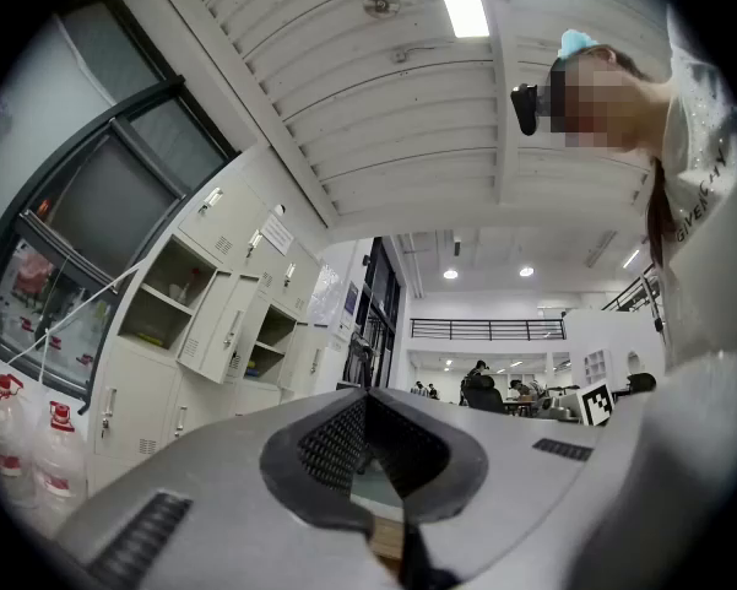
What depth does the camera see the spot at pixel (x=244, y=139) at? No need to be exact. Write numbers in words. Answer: one hundred fourteen centimetres
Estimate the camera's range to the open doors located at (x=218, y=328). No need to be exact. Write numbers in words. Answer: fifty-eight centimetres
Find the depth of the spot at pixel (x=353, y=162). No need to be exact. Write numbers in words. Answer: one hundred sixty centimetres
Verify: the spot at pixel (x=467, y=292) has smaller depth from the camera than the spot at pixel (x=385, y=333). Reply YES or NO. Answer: NO
